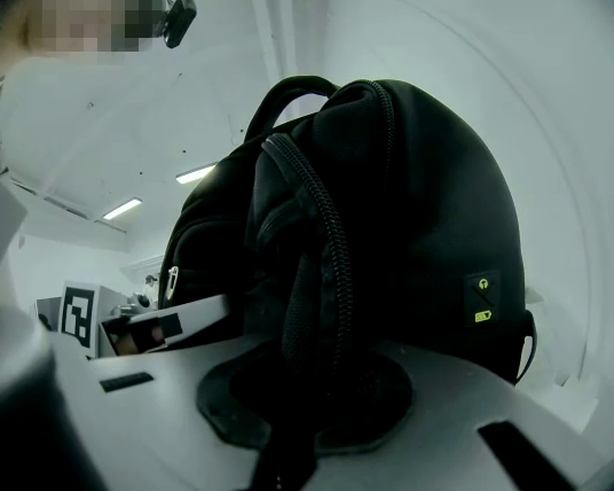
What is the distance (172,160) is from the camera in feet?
7.579

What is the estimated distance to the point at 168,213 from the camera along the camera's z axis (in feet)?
10.194

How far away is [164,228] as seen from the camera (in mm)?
3153

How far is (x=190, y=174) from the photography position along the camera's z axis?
214.0 centimetres
